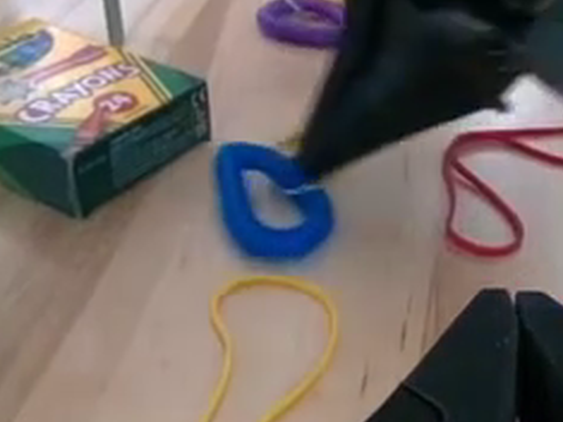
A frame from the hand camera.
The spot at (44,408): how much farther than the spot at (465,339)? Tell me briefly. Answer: Looks like 0.15 m.
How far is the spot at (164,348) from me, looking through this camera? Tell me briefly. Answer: The spot at (164,348) sits about 0.25 m away.
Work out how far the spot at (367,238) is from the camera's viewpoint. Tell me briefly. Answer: I'd estimate 0.29 m.
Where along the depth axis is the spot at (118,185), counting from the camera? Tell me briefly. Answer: 0.30 m, roughly.
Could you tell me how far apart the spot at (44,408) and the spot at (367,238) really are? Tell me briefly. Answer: Roughly 0.12 m.
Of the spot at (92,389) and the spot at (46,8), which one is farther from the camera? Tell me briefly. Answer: The spot at (46,8) is the more distant one.
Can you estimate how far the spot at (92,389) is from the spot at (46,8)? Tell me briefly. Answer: Looks like 0.27 m.
